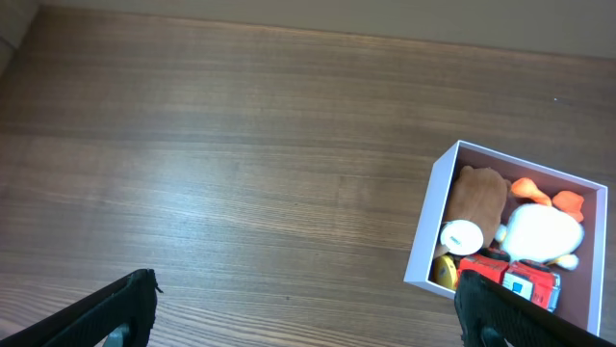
If I wanted my jaws lined up with the brown plush located at <479, 191>, how far would I slide sideways? Reply in plain English. Answer: Roughly 8.7 inches right for the brown plush located at <479, 191>.
Would the white duck plush located at <540, 237> remain out ahead of the end effector after it moves 7.4 inches forward? Answer: yes
Check whether the white duck plush located at <540, 237> lies right of the TCP. Answer: yes
how far do I still have to push forward to be even with the brown plush located at <479, 191>
Reply in plain English. Answer: 11.0 inches in the pointing direction.
